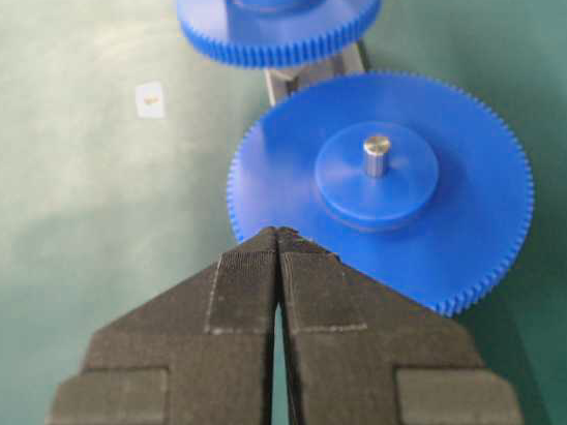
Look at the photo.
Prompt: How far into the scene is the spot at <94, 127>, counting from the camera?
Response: ~44.1 cm.

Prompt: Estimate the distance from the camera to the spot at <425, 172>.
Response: ~32.4 cm.

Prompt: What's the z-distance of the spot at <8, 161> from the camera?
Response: ~43.2 cm.

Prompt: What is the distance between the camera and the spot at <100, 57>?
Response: ~47.7 cm.

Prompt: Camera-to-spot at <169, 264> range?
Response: ~37.9 cm.

